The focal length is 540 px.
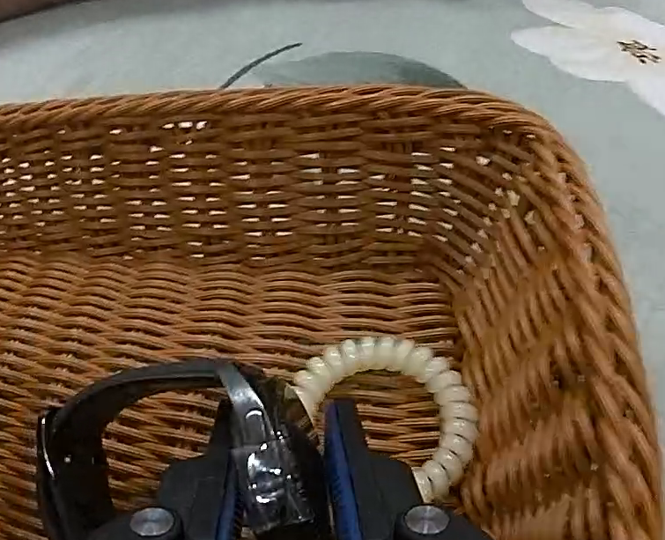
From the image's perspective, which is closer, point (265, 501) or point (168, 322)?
point (265, 501)

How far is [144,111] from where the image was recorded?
17.8 cm

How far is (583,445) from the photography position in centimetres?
10.7

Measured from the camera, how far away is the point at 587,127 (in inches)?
11.06

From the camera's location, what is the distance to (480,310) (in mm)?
172

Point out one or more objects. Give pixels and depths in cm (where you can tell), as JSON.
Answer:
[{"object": "black wristwatch", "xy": [277, 462], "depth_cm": 9.3}, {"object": "brown wicker basket", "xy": [211, 172], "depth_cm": 18.7}, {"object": "cream coil bracelet", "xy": [414, 370]}]

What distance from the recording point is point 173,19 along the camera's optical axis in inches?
15.20

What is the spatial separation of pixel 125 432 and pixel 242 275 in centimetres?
7.2

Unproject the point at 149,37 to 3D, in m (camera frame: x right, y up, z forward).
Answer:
(-0.135, 0.176, 0.366)

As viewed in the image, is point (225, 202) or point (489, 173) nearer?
point (489, 173)

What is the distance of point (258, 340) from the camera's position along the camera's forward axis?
0.572ft

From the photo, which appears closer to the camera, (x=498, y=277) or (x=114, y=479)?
(x=114, y=479)

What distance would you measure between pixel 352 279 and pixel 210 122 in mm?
74

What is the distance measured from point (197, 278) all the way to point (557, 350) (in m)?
0.126

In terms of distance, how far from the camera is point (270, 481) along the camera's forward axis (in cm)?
9.2

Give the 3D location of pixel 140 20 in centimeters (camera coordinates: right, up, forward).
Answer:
(-15.3, 20.5, 39.1)

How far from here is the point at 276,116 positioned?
0.578 ft

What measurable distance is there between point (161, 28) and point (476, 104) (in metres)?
0.304
